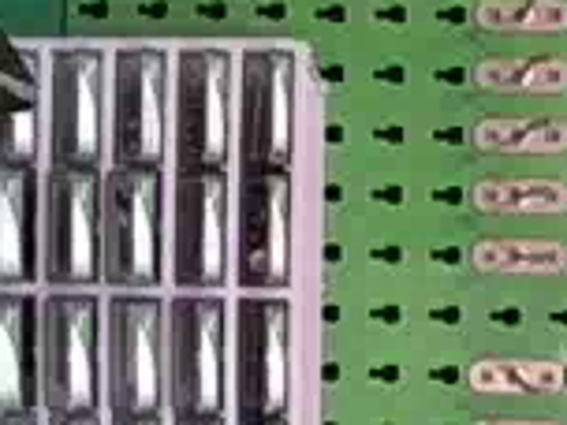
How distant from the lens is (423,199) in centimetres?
74.0

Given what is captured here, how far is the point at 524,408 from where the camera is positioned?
2.349 feet

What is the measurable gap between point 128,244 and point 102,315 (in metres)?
0.058

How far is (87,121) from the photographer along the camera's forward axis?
60.2 centimetres

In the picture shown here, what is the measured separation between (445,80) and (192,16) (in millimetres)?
244

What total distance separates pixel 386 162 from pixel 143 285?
27.1 centimetres

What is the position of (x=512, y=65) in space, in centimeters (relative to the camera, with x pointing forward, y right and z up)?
(73.5, 21.2, 13.6)

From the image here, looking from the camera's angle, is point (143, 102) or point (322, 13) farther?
point (322, 13)

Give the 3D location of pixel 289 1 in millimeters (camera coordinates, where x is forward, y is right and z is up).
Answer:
(769, 8, 195)

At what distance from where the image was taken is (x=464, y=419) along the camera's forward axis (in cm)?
72.4

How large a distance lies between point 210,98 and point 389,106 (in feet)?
0.734

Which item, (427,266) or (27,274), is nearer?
(27,274)

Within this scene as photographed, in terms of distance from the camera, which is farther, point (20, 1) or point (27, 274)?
point (20, 1)

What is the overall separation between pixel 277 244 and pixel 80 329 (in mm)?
154

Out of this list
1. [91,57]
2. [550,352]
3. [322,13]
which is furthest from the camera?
[322,13]

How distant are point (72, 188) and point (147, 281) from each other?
86 millimetres

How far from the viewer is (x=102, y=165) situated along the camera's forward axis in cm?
60.2

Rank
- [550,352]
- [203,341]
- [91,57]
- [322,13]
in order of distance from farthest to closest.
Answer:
[322,13] → [550,352] → [91,57] → [203,341]

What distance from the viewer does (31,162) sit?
0.615 m

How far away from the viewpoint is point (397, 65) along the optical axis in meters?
0.751

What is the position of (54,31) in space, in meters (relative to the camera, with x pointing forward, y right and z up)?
(0.777, -0.206, 0.164)

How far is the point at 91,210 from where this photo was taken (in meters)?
0.600

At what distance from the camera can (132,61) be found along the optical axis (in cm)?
61.0
